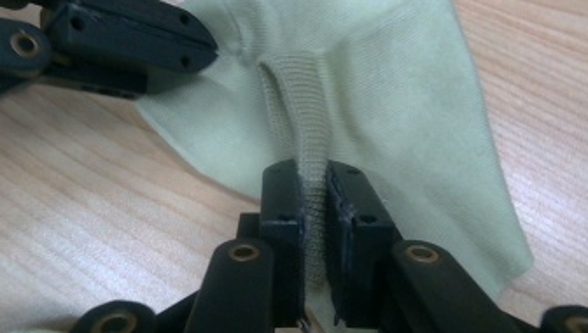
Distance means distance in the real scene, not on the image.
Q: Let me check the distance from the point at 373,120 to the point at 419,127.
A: 11 mm
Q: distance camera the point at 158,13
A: 91 mm
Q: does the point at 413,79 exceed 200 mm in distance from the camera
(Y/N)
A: N
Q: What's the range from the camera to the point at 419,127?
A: 98 mm
